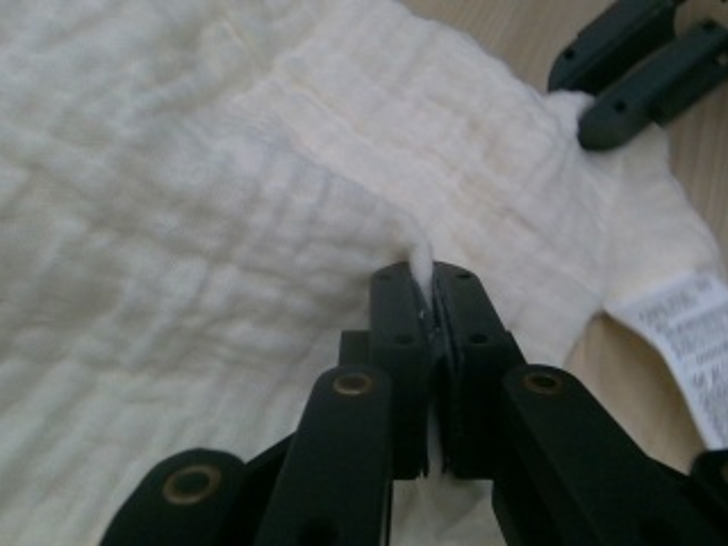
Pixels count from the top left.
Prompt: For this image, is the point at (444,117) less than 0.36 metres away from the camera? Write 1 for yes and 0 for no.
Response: 1

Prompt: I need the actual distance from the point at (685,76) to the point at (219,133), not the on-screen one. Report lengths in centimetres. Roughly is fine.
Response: Estimated: 14 centimetres.

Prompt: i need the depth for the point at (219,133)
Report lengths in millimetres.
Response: About 115 millimetres from the camera.

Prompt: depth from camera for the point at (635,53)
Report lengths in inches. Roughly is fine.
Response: The depth is 6 inches.

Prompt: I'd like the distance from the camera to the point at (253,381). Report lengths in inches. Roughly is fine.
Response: It's about 4 inches away.

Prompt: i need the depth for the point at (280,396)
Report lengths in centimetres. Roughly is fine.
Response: About 9 centimetres.

